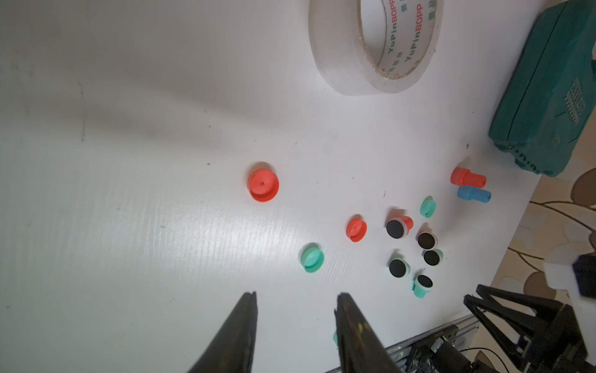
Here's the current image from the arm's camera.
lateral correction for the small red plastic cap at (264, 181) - 0.029 m left
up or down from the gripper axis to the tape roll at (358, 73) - up
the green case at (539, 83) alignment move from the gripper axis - 0.348 m right, then 0.077 m up
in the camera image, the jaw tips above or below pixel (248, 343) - above
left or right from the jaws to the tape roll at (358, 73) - right
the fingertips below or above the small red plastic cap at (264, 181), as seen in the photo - below
